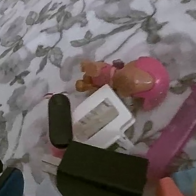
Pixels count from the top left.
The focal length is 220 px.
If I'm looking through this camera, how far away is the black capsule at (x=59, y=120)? 0.150 metres
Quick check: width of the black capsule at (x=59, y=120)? 0.017 metres
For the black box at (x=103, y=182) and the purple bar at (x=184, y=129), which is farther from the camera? the purple bar
